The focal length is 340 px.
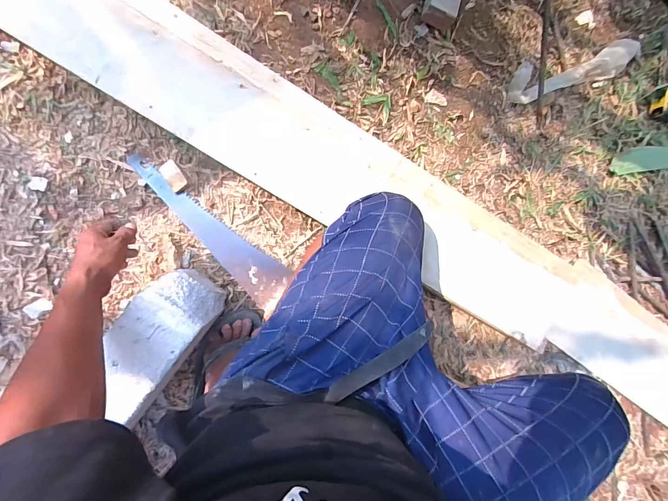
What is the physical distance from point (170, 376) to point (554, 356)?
2.734ft

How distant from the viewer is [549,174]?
84.2 centimetres

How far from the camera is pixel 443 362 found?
74.5 centimetres

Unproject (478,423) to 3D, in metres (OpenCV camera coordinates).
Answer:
(0.189, 0.226, 0.446)

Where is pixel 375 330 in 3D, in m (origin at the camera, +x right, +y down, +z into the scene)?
(0.056, 0.108, 0.463)

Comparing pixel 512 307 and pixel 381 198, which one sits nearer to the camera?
pixel 381 198

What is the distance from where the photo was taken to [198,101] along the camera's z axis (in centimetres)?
59.9

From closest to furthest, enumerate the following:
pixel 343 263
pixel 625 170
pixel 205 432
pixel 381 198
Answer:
1. pixel 205 432
2. pixel 343 263
3. pixel 381 198
4. pixel 625 170

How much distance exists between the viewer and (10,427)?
27.4 centimetres

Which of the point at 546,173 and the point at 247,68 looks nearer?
the point at 247,68

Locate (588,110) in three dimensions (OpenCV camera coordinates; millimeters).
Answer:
(658, -361, 882)

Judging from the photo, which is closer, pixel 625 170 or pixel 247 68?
pixel 247 68

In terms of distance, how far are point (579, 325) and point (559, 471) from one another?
21.35 inches

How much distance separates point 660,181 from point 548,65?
447 mm

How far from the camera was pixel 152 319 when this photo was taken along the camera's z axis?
0.482 metres

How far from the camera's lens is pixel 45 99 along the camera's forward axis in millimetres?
654

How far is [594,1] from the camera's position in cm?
91.7

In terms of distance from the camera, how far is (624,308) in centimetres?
75.6

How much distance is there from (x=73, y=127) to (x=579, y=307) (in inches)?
44.56

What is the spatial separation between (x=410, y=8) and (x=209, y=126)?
480 mm

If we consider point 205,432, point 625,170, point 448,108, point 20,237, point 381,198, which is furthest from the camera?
point 625,170

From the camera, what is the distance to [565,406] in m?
0.447

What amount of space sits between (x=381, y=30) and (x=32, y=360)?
0.768 meters
